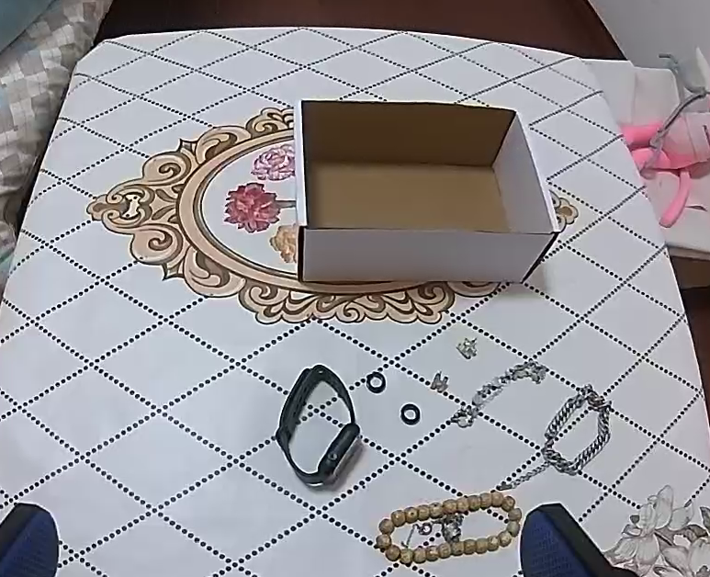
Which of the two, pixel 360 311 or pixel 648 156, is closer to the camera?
pixel 360 311

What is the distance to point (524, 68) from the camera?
21.62 inches

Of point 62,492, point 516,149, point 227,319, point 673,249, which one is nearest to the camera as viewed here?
point 62,492

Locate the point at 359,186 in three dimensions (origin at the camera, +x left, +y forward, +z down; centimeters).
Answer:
(-0.5, 44.5, -8.2)

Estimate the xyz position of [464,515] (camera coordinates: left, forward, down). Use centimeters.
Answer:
(-7.3, 33.7, 14.3)

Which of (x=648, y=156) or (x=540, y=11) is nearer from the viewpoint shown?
(x=648, y=156)

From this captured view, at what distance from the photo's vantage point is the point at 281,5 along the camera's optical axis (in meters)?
1.240

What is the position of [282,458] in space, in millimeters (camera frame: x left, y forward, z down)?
(45, 342, 107)

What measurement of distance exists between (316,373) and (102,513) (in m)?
0.167

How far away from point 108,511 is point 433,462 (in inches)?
8.35

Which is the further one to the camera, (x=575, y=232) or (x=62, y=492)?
(x=575, y=232)

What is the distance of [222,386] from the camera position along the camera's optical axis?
1.180 feet

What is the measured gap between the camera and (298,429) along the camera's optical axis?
35.2 cm

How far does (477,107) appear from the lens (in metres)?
0.413

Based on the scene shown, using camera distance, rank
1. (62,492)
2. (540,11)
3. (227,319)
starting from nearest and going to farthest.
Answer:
(62,492) < (227,319) < (540,11)

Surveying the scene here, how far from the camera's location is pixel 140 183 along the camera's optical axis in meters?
0.430

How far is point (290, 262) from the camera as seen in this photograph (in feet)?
1.342

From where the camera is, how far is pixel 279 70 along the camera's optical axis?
506mm

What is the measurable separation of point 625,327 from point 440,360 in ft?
0.533

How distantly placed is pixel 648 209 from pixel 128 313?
458mm

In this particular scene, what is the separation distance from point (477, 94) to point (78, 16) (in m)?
0.459

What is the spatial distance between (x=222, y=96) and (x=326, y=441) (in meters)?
0.320

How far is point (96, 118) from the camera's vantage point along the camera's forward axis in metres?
0.460
